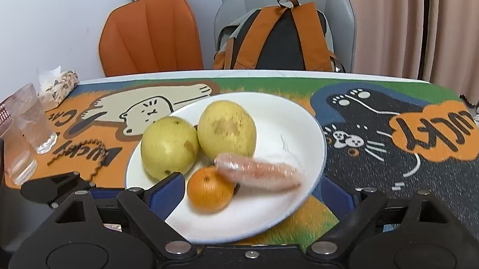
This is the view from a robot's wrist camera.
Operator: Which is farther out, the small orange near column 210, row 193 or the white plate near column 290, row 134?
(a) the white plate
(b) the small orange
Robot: (a)
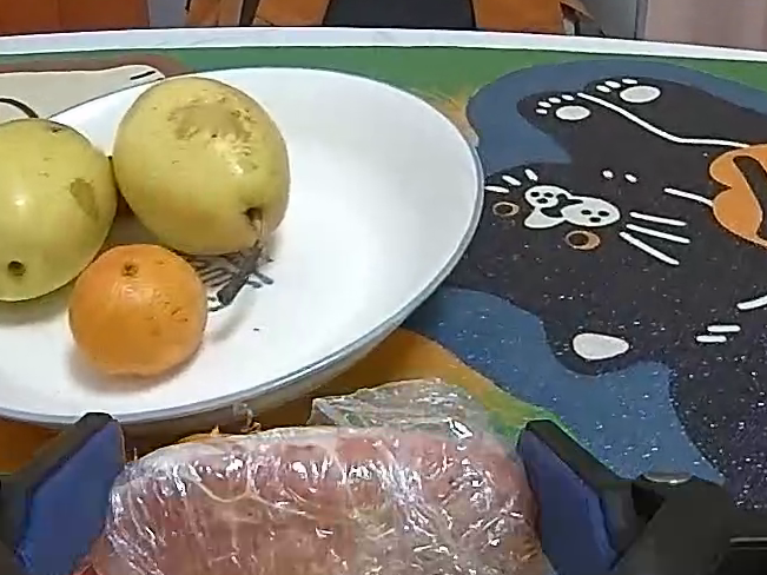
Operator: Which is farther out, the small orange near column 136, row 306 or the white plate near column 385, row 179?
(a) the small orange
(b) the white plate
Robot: (b)
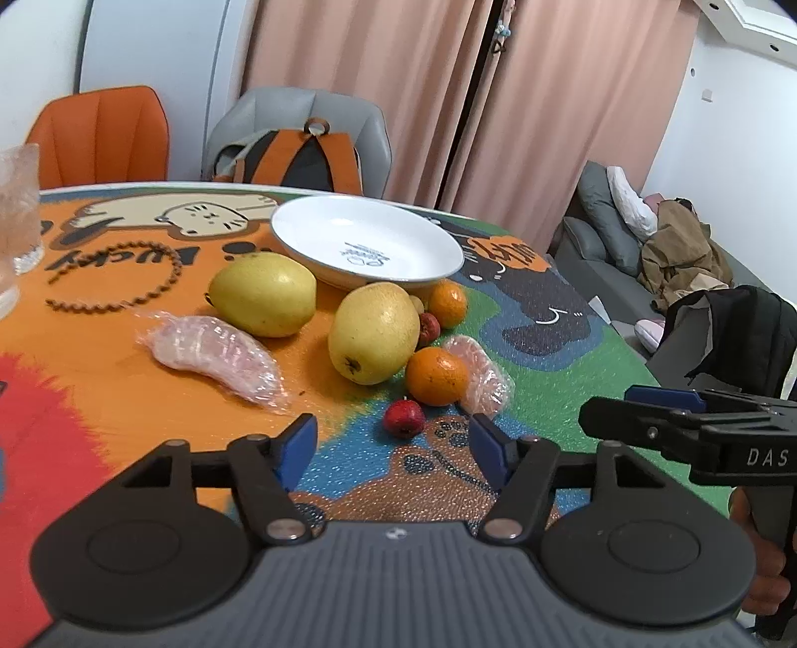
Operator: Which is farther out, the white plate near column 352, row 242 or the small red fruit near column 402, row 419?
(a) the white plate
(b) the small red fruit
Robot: (a)
